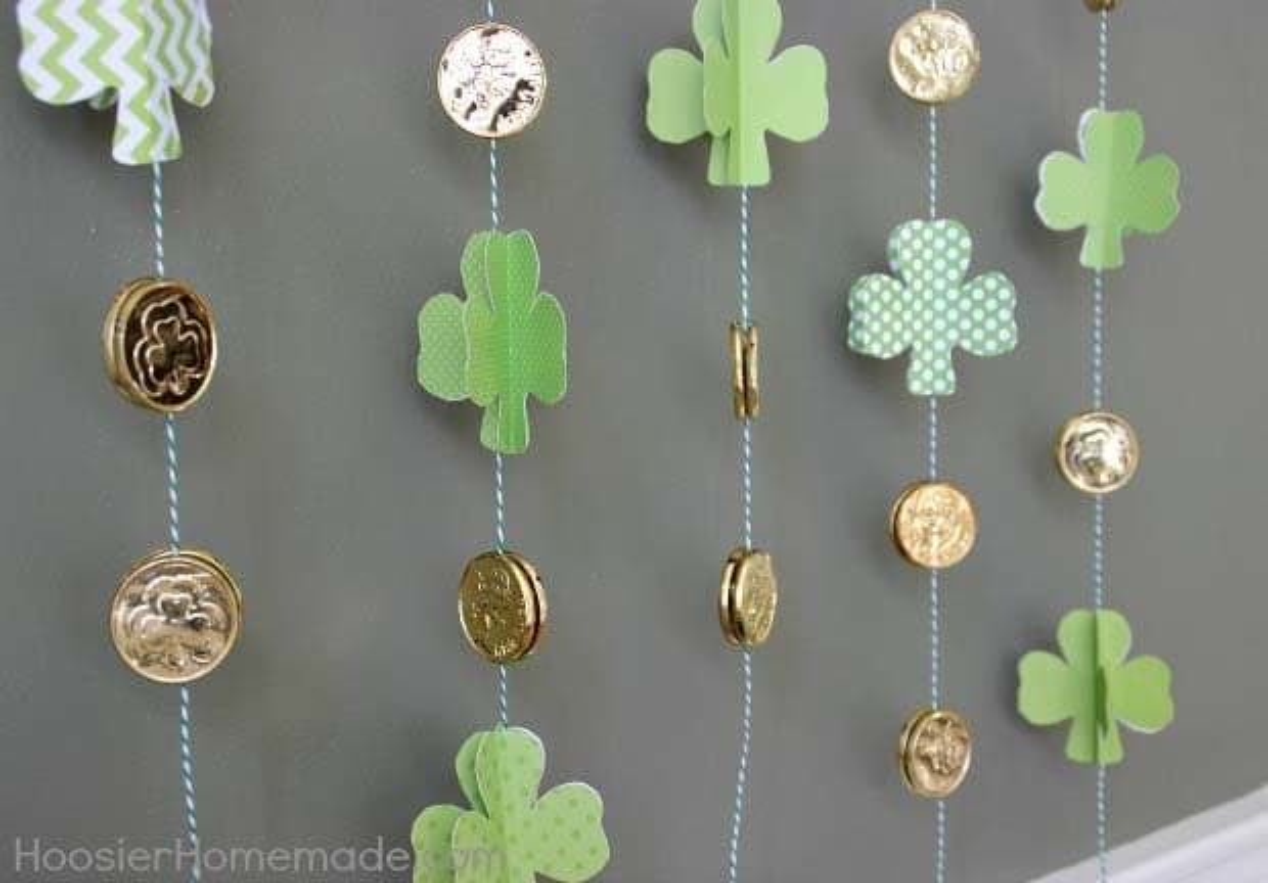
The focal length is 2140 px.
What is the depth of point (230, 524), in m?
0.62
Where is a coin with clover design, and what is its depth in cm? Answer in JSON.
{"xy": [160, 344], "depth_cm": 57.7}
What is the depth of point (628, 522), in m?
0.70
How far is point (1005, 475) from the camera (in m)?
0.81
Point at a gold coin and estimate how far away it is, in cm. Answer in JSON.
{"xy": [174, 616], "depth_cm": 58.7}
